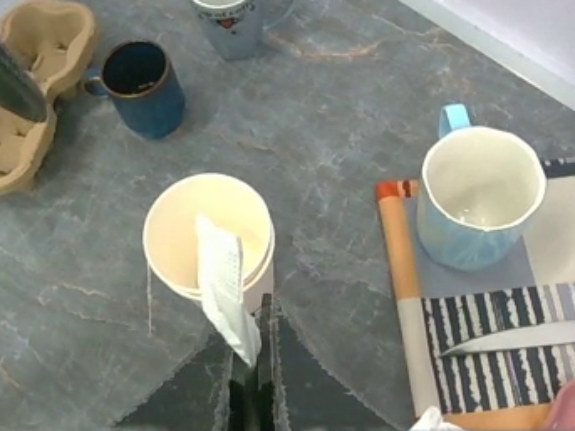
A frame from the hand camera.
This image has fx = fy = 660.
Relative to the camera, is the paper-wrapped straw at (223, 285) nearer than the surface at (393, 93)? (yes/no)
yes

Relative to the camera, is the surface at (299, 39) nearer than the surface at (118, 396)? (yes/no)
no

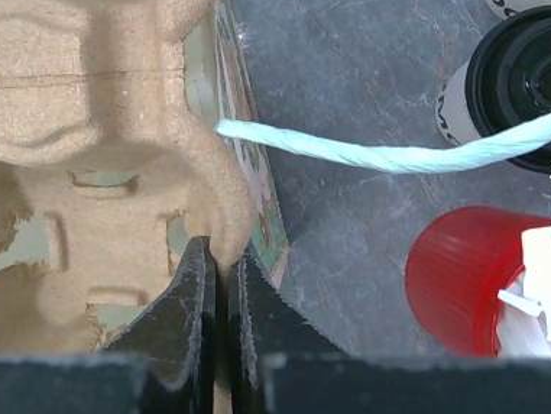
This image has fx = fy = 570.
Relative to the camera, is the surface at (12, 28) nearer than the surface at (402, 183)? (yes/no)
yes

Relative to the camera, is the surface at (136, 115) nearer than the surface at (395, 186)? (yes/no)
yes

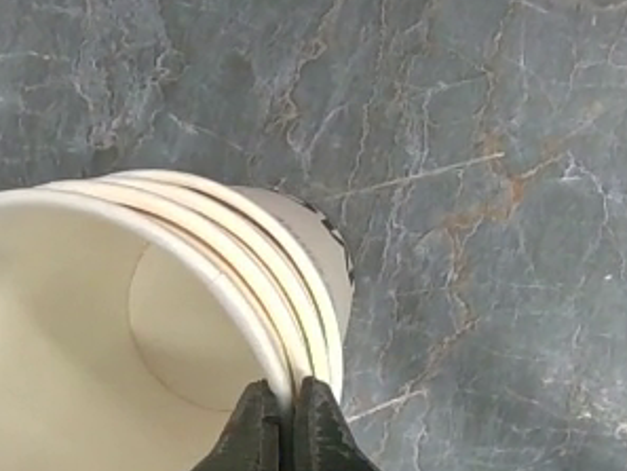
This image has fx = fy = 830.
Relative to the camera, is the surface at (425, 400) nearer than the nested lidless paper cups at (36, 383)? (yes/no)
no

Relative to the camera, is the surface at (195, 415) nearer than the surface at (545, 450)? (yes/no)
yes

